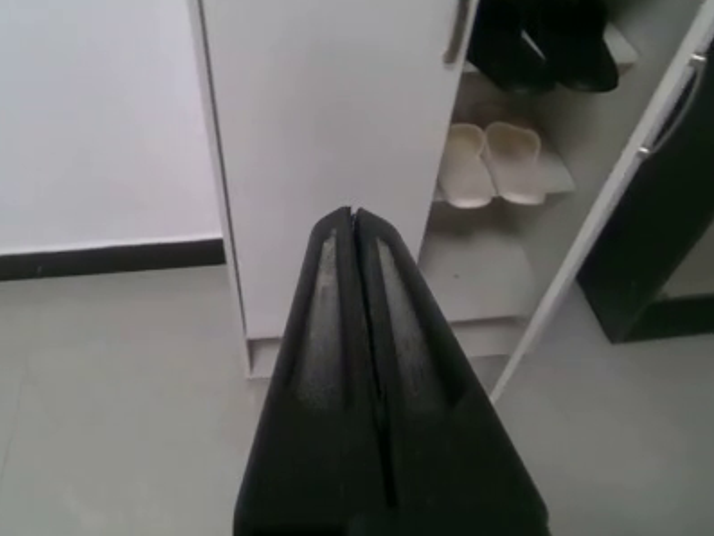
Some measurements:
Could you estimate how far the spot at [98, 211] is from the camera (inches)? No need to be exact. Maybe 46 in.
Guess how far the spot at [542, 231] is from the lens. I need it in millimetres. 1141 mm, roughly.
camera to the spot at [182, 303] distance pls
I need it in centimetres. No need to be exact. It's 128 cm away.
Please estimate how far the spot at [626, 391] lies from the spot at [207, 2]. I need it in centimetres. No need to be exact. About 112 cm.
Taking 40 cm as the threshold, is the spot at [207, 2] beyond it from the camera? yes
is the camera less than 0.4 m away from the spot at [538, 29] no
